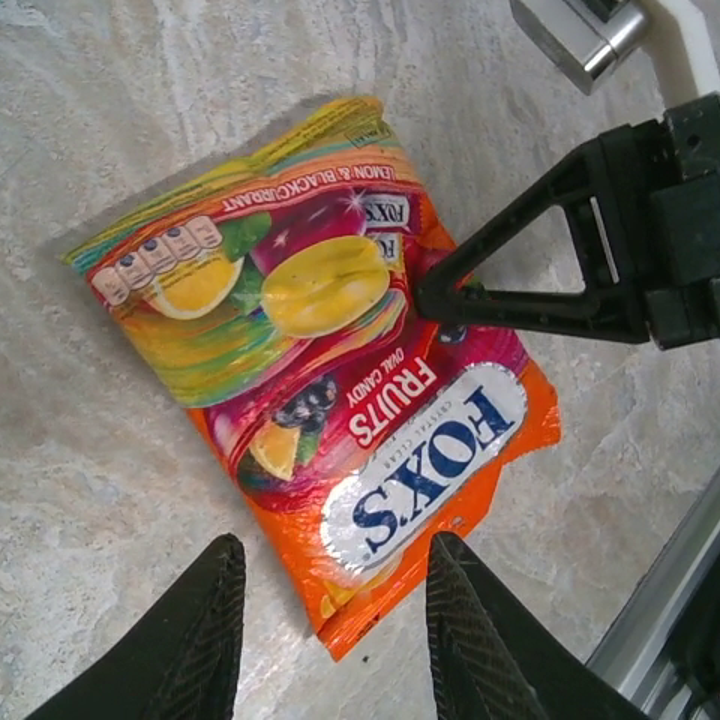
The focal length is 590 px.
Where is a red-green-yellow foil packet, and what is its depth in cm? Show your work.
Location: (365, 423)
Endpoints: (215, 170), (458, 532)
Span in the image = √((458 - 215)² + (532 - 170)²) = 436 px
True span ≈ 15.7 cm
Depth = focal length × true span / span in the image = 590 × 15.7 / 436 = 21.2 cm
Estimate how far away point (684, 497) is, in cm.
29.8
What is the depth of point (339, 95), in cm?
24.5
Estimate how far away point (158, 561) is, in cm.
19.1
